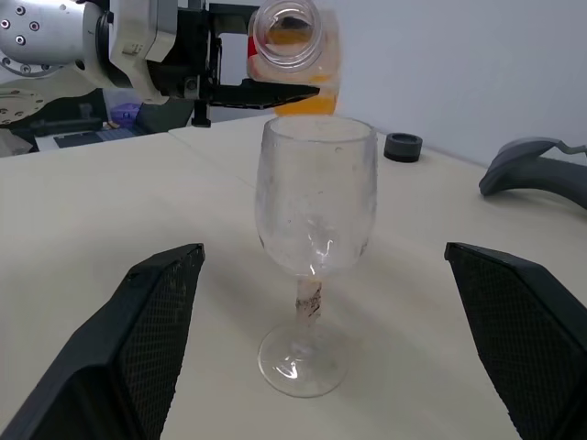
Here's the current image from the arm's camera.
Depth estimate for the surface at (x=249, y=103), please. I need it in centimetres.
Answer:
24.6 centimetres
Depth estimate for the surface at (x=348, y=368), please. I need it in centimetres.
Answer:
26.2 centimetres
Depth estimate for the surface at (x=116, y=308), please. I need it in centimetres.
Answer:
6.5 centimetres
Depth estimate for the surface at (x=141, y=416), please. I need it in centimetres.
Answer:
6.4 centimetres
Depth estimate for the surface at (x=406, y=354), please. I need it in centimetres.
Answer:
27.5 centimetres
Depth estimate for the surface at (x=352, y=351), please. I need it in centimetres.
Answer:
27.6 centimetres
